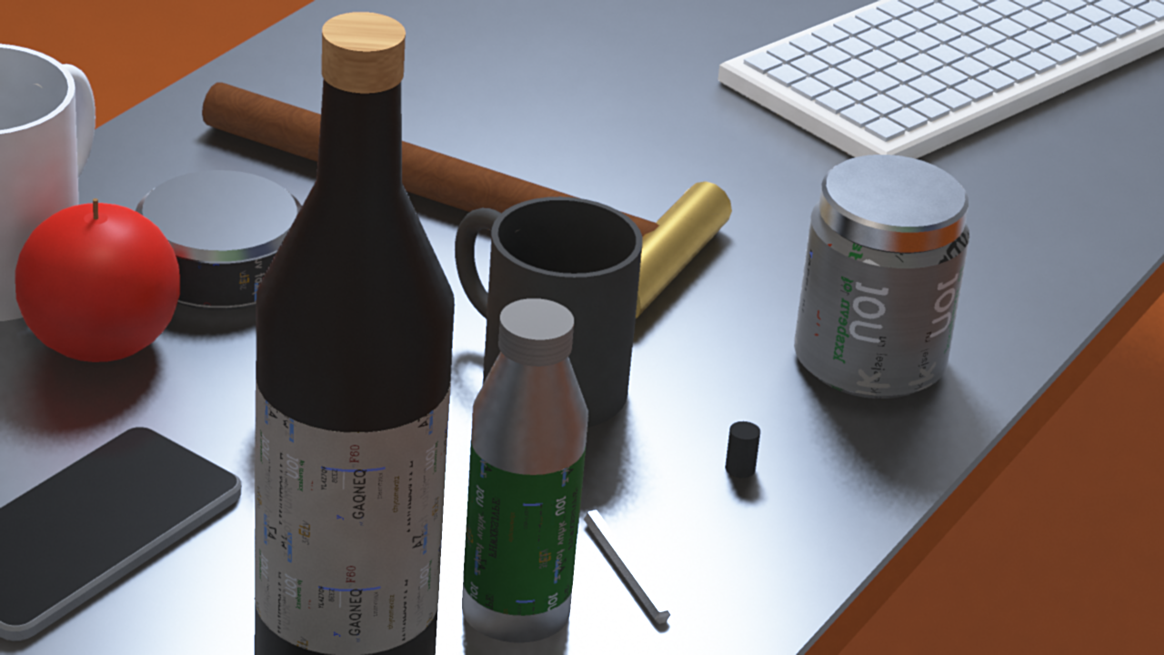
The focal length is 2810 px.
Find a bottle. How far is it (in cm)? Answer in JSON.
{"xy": [525, 479], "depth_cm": 115.3}
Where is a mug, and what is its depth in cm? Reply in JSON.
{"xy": [37, 150], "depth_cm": 133.6}
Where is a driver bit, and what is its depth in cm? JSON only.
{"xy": [627, 567], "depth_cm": 123.8}
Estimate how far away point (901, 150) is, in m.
1.554
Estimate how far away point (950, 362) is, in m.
1.404
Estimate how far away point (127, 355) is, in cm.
134.0
